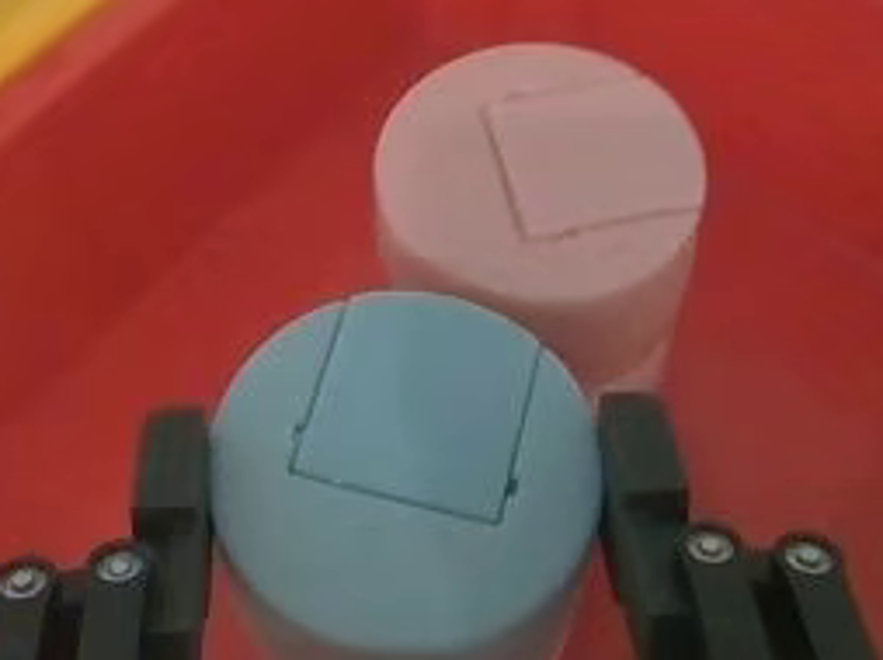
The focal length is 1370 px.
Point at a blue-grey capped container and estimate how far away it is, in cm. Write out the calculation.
Position in the image: (401, 512)
Endpoints: (213, 512), (599, 493)
Size in pixels = sqrt((599 - 213)^2 + (512 - 493)^2) = 386 px
True size: about 4.5 cm
Distance = focal length * true size / size in pixels = 1370 * 4.5 / 386 = 16.0 cm
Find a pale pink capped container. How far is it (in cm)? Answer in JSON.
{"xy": [540, 210], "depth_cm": 20.0}
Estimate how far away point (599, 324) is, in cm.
19.7
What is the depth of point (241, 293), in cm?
29.1
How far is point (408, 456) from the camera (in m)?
0.162
